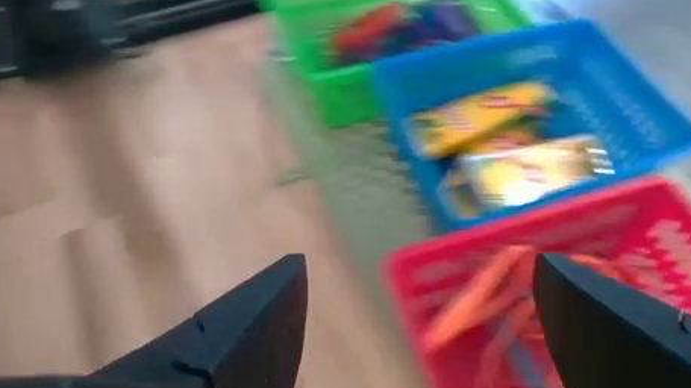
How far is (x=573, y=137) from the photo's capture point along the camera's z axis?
0.28 m

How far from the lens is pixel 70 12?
1.713 ft

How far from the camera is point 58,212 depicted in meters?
0.45

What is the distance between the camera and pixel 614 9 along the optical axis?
2.02 m

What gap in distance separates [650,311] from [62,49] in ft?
1.99

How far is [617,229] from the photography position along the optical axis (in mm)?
237

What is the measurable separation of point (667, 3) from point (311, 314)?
2413mm

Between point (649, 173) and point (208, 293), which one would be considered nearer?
point (649, 173)

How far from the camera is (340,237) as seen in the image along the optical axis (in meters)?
0.43

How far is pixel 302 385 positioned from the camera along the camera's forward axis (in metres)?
0.36

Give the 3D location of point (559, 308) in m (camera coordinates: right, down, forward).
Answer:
(0.041, 0.022, 0.090)

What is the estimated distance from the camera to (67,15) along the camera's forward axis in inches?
20.49

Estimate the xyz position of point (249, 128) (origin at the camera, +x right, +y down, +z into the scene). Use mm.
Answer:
(-96, -67, 504)

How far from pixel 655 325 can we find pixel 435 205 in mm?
174

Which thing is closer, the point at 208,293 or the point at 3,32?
the point at 208,293

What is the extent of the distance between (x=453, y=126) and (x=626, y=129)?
0.10 metres

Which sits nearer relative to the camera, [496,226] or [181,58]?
[496,226]
